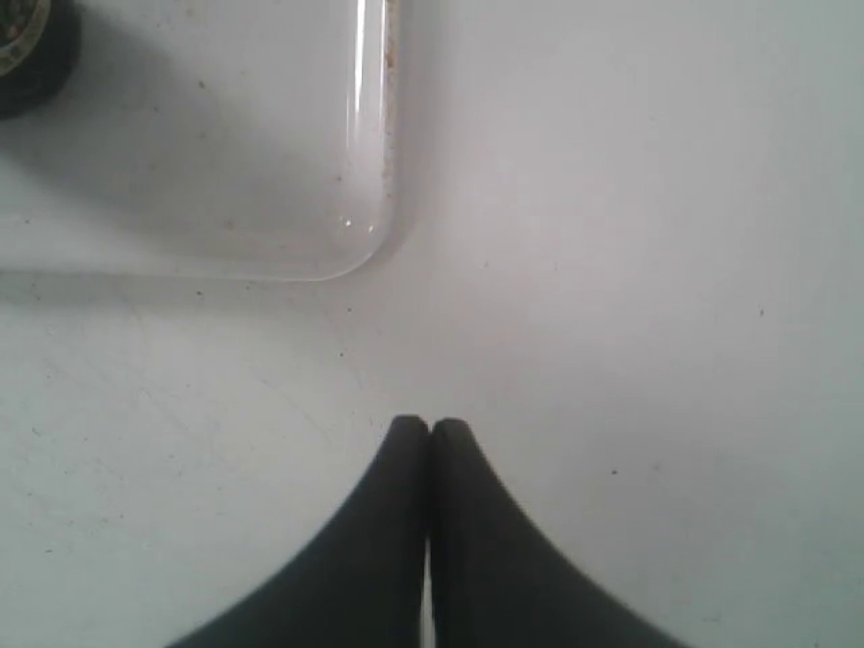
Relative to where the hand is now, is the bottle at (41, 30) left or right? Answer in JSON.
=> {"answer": "left"}
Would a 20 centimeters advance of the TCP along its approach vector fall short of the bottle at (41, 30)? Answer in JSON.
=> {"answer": false}
